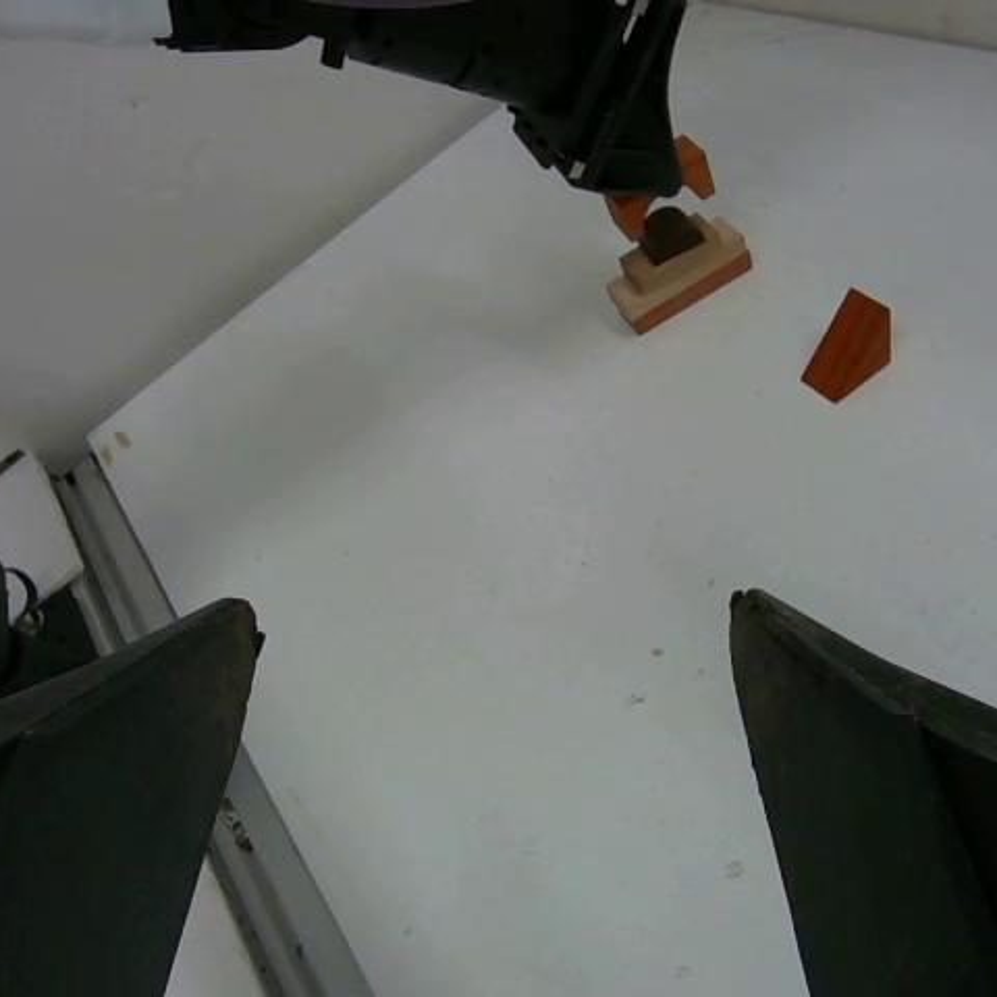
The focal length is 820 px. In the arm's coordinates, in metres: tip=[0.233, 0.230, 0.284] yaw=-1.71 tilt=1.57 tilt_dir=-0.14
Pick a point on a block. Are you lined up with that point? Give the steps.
Block: at (854, 352)
Spot straight below the gripper: (724, 931)
Gap right in the image ≈ 0.122 m
Gap up in the image ≈ 0.274 m
Image right, in the arm's axes = (cos(yaw), sin(yaw)) = (cos(-1.71), sin(-1.71)) = (-0.139, -0.990)
Image up, in the arm's axes = (-sin(yaw), cos(yaw)) = (0.990, -0.139)
Move = gap right * image right + gap up * image up = 0.122 * (-0.139, -0.990) + 0.274 * (0.990, -0.139) = (0.254, -0.159) m
Target = tip + move = (0.233, 0.230) + (0.254, -0.159) = (0.487, 0.071) m
Length of the move = sqrt(0.254^2 + (-0.159)^2) = 0.300 m
Lined up (within 0.02 m)? 0.300 >= 0.02, so no
